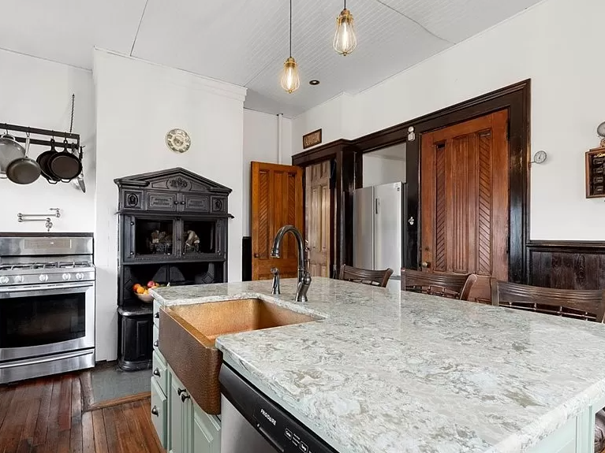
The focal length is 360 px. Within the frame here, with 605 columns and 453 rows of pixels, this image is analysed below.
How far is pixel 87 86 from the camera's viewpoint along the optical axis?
3.69 meters

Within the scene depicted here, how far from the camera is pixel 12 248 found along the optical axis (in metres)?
3.15

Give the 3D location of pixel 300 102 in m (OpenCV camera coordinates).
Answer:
(-0.04, -1.62, 4.73)

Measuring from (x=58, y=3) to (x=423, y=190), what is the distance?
11.2ft

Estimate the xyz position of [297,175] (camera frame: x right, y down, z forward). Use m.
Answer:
(-0.08, -0.71, 4.99)

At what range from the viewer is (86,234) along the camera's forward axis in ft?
11.6

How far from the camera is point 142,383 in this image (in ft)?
9.36

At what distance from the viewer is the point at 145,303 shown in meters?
3.37

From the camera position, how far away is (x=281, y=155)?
520cm

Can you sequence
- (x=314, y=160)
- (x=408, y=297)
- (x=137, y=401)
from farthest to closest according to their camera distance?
(x=314, y=160)
(x=137, y=401)
(x=408, y=297)

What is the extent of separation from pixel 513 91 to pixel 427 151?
0.83 metres

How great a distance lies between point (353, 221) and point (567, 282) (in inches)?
89.1

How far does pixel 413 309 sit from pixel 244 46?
2897mm

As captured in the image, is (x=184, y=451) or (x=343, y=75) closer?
(x=184, y=451)

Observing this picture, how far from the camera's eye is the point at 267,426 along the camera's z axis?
2.61ft

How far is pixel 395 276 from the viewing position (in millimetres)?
3731

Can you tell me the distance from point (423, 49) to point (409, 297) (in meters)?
2.56

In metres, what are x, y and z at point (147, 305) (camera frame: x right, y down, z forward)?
(-1.50, 0.76, 3.34)

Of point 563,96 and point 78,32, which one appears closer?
point 563,96

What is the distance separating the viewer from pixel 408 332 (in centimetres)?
117

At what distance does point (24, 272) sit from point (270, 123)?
3512 millimetres

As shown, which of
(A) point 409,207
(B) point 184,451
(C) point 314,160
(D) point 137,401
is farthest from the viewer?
(C) point 314,160

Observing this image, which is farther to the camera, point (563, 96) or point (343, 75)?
point (343, 75)
